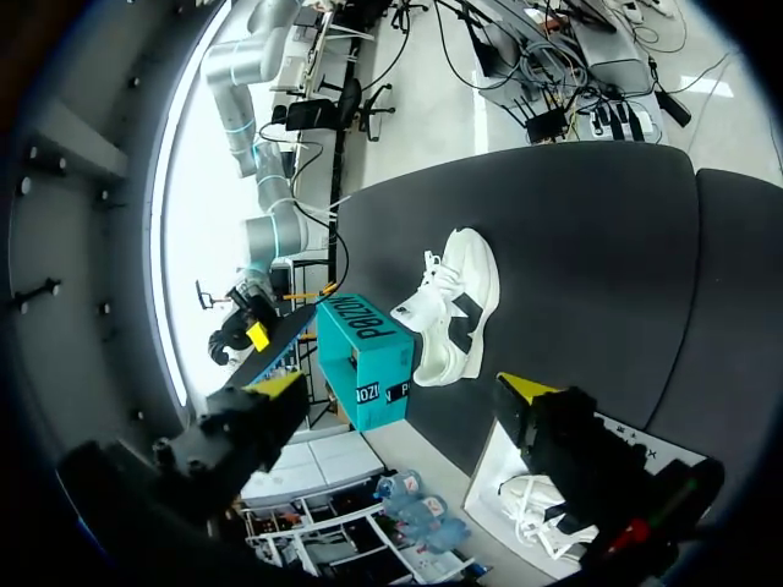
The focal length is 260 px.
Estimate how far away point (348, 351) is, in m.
1.018
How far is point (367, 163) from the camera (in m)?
2.561
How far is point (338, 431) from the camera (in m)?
3.256
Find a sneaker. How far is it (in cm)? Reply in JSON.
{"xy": [455, 300], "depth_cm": 41.7}
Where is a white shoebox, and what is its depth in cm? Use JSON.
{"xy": [502, 464], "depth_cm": 38.5}
